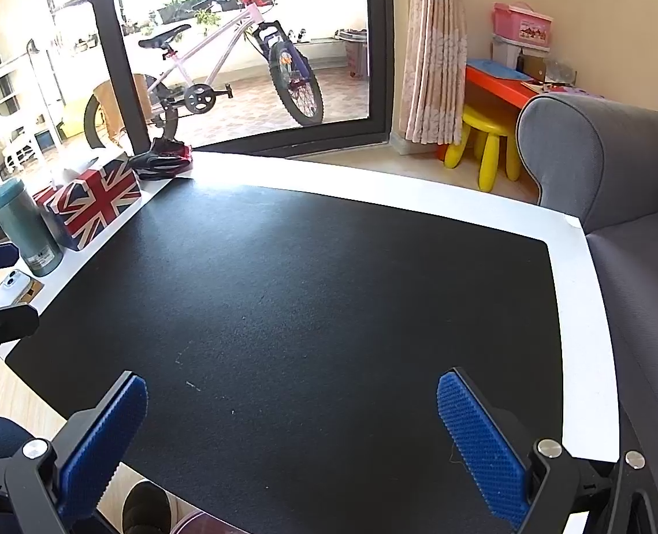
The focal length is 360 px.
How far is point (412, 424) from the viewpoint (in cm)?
28.5

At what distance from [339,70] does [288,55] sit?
1218mm

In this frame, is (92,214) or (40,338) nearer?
(40,338)

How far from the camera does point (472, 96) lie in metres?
1.337

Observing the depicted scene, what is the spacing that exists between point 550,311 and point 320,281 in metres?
0.284

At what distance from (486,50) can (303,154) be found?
38.76 inches

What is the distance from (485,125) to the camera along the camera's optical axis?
47.05 inches

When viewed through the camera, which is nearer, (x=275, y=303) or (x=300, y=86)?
(x=275, y=303)

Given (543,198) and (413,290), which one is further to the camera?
(543,198)

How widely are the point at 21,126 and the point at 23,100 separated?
24.5 centimetres

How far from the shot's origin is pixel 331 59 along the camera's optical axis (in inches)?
97.19

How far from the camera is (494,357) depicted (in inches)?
12.93

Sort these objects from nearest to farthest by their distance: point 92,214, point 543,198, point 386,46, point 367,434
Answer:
point 367,434
point 92,214
point 543,198
point 386,46

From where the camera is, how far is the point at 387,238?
46.1 centimetres

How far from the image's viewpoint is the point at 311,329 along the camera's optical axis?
36.2cm

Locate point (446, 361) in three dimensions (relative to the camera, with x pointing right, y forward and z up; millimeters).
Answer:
(117, 330, -91)

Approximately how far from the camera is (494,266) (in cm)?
42.1

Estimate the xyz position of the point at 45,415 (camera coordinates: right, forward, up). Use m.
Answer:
(-0.760, 0.674, -0.407)

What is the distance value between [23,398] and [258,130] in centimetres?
159.1

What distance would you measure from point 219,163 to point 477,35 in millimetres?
1295

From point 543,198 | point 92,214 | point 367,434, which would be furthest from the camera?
point 543,198

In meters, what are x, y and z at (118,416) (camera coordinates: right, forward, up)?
(-0.058, 0.080, -0.042)

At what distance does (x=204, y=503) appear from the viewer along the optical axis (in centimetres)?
23.1
